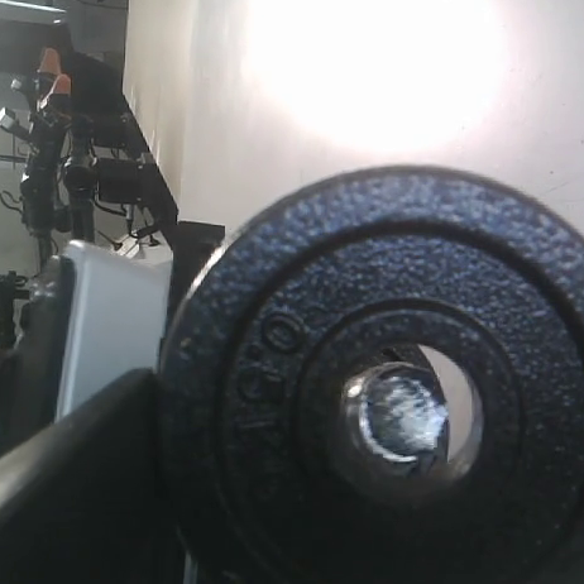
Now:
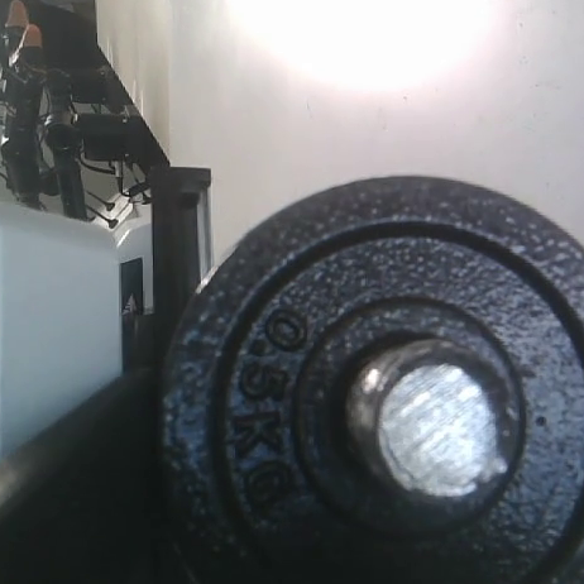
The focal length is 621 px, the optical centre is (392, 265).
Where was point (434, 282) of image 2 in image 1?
moved
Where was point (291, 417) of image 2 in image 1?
moved
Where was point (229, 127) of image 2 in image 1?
[235, 182]
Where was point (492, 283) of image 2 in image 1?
moved
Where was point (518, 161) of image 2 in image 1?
hidden
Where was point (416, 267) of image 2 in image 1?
moved
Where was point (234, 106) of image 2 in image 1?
[241, 165]
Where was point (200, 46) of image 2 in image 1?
[216, 108]
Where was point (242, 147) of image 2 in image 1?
[244, 201]
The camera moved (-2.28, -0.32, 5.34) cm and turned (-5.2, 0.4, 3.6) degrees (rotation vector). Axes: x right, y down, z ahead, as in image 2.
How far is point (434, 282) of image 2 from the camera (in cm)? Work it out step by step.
Match in image 1: it moved, so can't triangulate
Depth by eye ≈ 9.7 cm
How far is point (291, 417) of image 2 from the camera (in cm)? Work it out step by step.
Match in image 1: it moved, so can't triangulate
Depth by eye ≈ 9.3 cm
